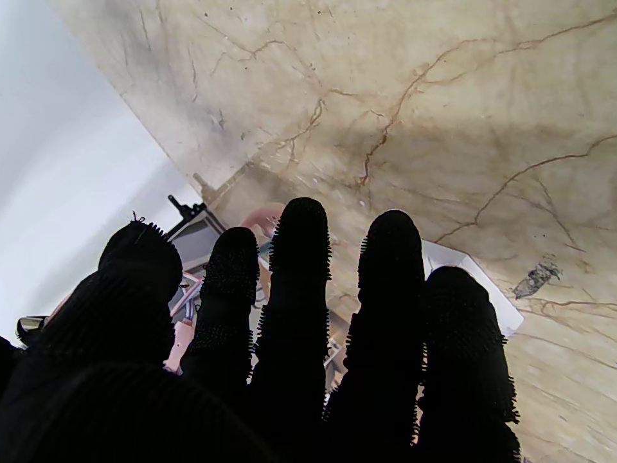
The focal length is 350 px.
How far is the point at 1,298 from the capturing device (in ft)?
4.300

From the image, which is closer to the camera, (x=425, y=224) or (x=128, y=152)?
(x=425, y=224)

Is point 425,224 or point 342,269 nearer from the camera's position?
point 425,224

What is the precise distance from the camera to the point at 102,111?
1.302 m

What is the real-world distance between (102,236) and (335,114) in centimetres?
155.7

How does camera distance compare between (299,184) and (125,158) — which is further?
(125,158)

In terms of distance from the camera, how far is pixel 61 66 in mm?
1180

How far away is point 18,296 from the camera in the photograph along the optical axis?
1346 mm

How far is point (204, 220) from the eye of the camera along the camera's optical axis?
95.6 cm

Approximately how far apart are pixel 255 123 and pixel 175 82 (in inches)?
5.74

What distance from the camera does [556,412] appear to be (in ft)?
0.873

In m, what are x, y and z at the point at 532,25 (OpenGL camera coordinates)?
(0.064, 0.059, -0.107)

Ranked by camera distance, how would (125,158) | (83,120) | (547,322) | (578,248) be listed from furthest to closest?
(125,158) > (83,120) > (547,322) > (578,248)

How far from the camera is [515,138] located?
13.6 cm

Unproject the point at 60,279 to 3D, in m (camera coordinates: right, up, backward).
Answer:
(-1.068, -0.205, -1.420)

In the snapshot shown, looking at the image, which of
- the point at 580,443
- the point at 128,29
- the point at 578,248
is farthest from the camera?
the point at 128,29

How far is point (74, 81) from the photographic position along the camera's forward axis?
1.217 m

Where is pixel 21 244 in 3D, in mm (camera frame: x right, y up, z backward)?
(-1134, -48, -1295)

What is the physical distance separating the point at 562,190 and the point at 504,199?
2.5cm

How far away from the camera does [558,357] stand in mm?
214

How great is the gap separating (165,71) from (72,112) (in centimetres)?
116.5

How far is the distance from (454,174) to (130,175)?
1528mm

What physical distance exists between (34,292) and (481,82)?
69.54 inches
